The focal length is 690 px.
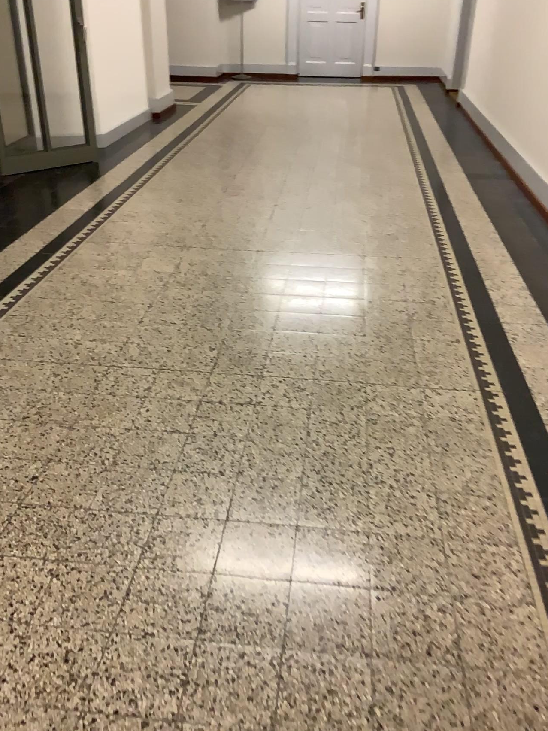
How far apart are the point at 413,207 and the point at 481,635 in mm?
3447

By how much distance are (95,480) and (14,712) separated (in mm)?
752

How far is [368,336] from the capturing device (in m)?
2.94

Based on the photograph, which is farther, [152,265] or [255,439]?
[152,265]

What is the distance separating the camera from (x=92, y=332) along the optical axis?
2.96 metres

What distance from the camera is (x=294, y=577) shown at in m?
1.76

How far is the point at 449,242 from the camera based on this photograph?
157 inches

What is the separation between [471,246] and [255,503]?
8.20 feet

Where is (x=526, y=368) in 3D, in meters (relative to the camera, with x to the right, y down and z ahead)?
(0.99, 0.01, 2.68)

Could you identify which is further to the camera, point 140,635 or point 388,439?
point 388,439

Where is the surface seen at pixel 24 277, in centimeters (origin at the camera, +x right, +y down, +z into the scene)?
(-127, -45, 348)

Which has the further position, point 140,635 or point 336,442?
point 336,442

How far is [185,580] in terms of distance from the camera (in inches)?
68.8

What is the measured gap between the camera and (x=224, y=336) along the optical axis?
2931mm

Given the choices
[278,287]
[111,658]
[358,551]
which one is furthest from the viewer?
[278,287]

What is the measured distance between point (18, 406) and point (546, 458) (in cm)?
181

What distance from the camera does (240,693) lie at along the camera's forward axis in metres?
1.48

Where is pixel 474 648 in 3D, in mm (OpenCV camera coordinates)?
(459, 646, 1586)

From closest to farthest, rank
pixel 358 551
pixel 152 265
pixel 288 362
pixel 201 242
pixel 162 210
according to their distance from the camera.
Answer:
pixel 358 551
pixel 288 362
pixel 152 265
pixel 201 242
pixel 162 210

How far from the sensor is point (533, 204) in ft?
15.0

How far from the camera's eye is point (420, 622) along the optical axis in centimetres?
165

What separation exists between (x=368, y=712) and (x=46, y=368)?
180cm

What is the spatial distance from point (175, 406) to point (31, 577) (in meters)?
0.85
